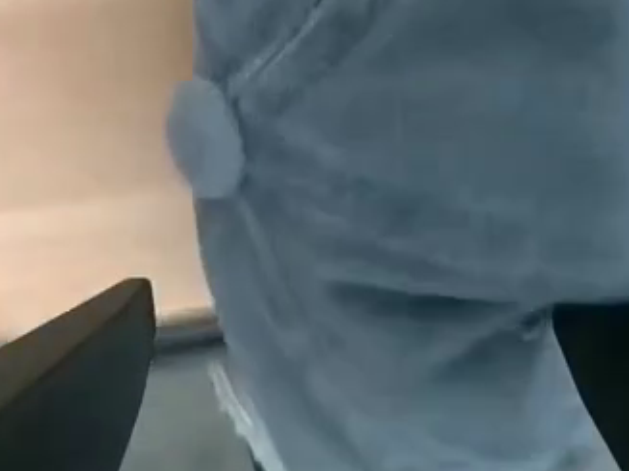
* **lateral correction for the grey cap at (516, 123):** right
